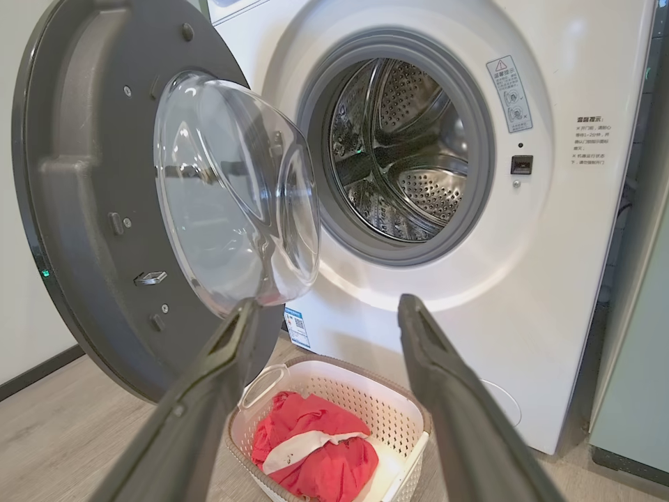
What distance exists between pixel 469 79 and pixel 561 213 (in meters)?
0.184

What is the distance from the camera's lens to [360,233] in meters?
0.619

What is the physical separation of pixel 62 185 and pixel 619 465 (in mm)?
769

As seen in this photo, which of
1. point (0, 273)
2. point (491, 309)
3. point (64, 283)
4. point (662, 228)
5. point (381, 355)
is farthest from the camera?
point (0, 273)

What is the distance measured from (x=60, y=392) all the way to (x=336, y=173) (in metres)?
0.953

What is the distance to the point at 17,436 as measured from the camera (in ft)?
2.467

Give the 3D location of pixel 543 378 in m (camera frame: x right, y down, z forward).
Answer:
(0.296, 0.181, 0.480)

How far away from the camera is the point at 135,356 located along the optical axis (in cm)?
23.8

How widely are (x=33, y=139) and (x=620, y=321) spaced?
0.581m

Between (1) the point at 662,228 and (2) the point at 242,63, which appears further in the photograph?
(2) the point at 242,63

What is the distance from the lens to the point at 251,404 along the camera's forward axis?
1.843 ft

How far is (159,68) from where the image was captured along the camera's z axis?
0.286 metres

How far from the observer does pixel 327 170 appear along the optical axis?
2.117 ft

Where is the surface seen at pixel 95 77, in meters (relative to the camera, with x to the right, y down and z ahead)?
(-0.160, -0.117, 0.217)

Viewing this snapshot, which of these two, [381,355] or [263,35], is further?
[381,355]

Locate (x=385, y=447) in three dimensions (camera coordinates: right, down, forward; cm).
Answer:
(8.9, 34.7, 59.2)

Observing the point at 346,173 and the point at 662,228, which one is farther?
the point at 346,173

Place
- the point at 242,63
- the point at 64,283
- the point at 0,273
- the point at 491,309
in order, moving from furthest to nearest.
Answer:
the point at 0,273
the point at 242,63
the point at 491,309
the point at 64,283

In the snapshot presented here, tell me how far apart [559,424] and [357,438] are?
1.015 feet

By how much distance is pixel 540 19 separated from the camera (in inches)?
12.41

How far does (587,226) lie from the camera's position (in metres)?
0.367

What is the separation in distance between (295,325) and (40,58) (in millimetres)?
711

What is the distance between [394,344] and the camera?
64.1 cm
